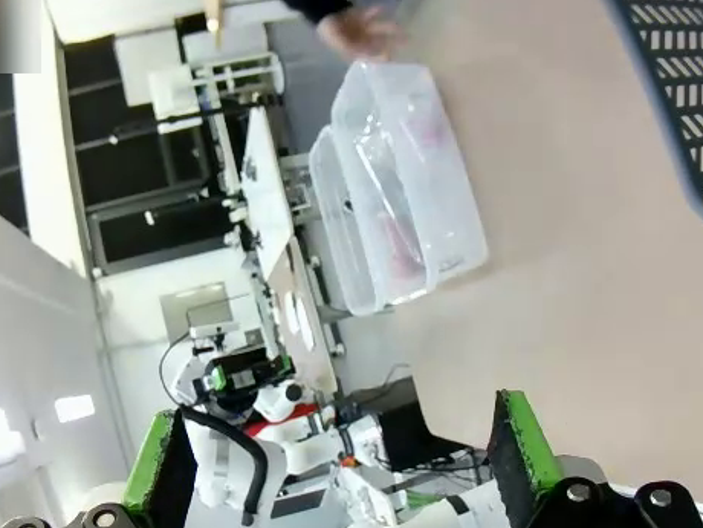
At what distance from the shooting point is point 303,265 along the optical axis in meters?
2.166

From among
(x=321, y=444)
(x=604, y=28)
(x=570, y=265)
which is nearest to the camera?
(x=604, y=28)

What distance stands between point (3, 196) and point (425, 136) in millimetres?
4519

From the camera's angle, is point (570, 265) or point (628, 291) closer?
point (628, 291)

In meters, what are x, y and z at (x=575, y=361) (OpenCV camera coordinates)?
(0.254, 0.109, 0.588)

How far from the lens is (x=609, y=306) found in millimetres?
515

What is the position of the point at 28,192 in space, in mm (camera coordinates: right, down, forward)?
(-2789, -644, 4218)

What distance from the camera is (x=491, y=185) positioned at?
26.65 inches

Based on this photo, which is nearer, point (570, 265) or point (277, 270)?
point (570, 265)

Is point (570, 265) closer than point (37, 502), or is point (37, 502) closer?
point (570, 265)

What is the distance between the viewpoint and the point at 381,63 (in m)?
0.749

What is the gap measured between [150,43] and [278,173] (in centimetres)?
299.7

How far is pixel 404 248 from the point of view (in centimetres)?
92.5

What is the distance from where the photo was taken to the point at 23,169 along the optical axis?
13.734 feet

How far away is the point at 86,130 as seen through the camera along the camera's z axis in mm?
4560

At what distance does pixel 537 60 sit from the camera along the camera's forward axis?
52.4 cm

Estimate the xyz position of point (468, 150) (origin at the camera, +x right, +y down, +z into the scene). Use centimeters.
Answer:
(15.4, -14.8, 70.8)

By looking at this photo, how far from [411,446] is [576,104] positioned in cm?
177.3

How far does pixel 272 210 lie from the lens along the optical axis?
2.460 metres

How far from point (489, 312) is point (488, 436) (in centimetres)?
22.8

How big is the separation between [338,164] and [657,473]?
745 mm

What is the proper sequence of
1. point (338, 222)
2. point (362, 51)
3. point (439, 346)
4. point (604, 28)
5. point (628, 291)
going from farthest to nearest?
point (338, 222) → point (439, 346) → point (362, 51) → point (628, 291) → point (604, 28)

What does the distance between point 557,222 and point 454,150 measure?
220mm
